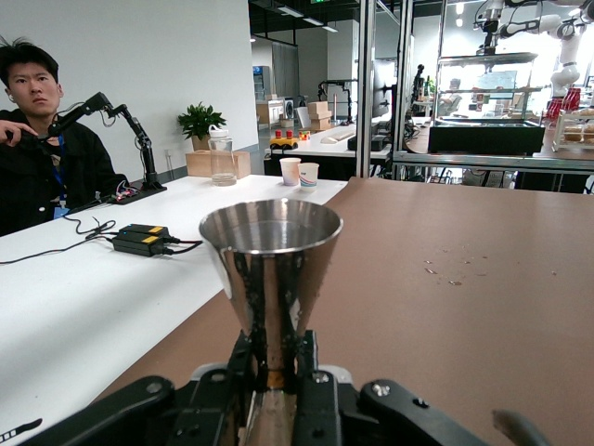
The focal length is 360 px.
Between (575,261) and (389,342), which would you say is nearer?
(389,342)

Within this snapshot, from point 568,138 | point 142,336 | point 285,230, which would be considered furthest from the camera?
point 568,138

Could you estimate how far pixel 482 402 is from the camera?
370 millimetres

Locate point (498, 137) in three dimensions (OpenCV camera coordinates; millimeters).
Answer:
(900, -402, 1616)

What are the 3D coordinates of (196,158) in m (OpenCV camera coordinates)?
(-0.412, -0.272, 1.428)

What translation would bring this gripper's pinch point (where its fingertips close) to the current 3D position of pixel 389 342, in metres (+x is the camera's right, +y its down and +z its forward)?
(0.126, 0.087, 0.299)

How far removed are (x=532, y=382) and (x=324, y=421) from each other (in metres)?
0.41

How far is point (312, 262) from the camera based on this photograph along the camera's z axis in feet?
0.35

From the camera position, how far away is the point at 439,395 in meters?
0.38

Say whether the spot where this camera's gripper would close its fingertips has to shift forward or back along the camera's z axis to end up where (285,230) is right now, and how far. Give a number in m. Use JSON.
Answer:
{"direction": "back", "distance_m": 0.025}

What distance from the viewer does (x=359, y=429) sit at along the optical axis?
10.7cm

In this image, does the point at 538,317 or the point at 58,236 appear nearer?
the point at 538,317

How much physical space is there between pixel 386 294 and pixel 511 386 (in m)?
0.22

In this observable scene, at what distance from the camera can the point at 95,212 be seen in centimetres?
104.8

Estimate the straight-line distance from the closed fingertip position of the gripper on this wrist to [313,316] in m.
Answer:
0.37

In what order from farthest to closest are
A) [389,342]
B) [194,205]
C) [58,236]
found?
[194,205]
[58,236]
[389,342]

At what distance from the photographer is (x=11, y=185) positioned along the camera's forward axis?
1.25 m

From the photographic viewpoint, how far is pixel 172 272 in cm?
68.4

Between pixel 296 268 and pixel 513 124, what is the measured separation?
190.3 cm

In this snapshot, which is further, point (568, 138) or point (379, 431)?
point (568, 138)

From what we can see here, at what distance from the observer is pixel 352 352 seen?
0.45 m

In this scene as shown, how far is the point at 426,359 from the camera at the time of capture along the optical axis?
432 mm

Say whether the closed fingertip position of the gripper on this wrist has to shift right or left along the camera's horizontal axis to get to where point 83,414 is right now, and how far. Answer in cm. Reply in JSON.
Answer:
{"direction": "left", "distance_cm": 4.9}

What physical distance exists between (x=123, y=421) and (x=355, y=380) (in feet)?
1.15

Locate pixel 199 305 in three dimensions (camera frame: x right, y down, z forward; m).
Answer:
(-0.162, 0.125, 0.576)

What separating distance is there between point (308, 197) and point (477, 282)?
631 mm

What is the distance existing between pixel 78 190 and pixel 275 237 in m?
1.55
